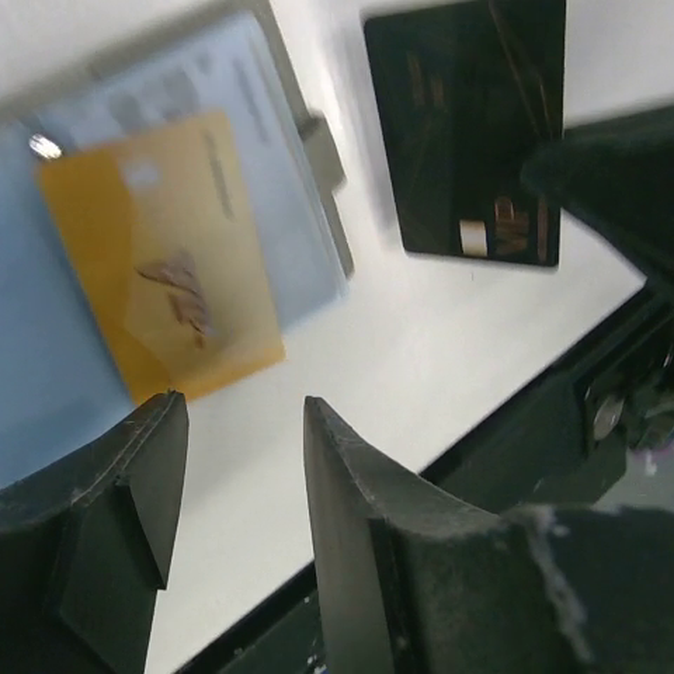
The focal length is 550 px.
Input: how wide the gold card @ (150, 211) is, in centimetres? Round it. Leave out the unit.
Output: 5
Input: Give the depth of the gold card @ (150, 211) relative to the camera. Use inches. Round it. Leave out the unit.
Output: 6
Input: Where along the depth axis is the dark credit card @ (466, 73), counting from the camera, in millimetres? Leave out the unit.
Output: 149
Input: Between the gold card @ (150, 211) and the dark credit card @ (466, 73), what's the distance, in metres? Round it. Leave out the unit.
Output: 0.09
